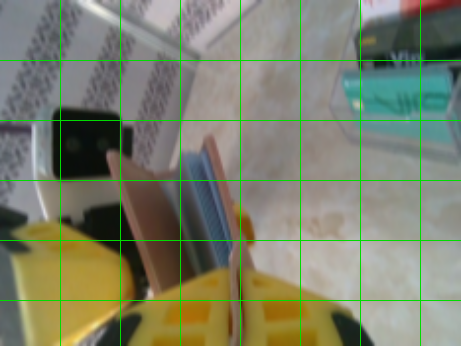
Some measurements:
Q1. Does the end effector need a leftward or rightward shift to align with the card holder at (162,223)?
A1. Left.

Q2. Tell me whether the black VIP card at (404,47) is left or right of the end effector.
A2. Right.

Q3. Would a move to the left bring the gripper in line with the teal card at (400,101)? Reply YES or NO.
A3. NO.

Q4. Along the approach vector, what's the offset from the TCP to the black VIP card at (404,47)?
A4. Approximately 16.1 centimetres.

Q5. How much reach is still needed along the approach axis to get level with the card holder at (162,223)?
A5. Approximately 3.4 centimetres.

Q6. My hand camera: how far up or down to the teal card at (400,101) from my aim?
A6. Up: 3.0 centimetres.

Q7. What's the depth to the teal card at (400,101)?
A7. Approximately 21.5 centimetres.

